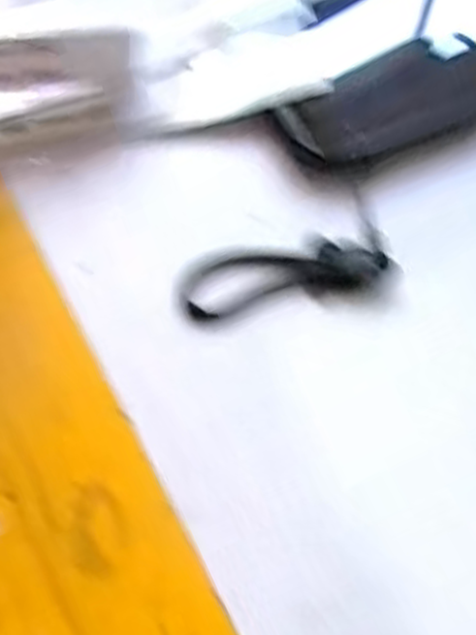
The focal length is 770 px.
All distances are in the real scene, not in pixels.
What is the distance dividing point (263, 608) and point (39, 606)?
79 millimetres

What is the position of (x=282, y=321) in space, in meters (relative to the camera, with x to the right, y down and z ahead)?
(0.017, 0.002, 0.304)

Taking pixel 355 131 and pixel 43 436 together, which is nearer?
pixel 43 436

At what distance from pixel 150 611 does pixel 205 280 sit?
0.129 metres

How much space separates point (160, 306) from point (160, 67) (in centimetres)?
10.6

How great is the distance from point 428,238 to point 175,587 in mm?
171

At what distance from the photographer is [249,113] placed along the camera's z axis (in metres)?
0.332

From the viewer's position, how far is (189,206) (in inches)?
12.58

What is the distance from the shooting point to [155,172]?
324 mm

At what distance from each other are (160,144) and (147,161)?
0.033ft

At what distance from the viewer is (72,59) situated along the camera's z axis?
12.99 inches

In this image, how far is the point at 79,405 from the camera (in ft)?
0.933

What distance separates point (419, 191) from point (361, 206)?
25mm

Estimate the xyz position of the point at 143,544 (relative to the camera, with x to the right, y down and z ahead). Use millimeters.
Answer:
(-34, 81, 265)

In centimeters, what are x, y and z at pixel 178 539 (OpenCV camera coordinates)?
(-2.1, 8.0, 26.8)

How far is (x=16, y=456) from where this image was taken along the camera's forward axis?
27.5 centimetres

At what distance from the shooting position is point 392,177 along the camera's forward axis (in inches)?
12.83

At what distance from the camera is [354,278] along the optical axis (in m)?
0.311

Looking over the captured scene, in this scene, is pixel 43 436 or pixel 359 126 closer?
pixel 43 436

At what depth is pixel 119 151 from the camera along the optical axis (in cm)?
32.8

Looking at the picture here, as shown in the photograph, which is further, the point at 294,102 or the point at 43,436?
the point at 294,102
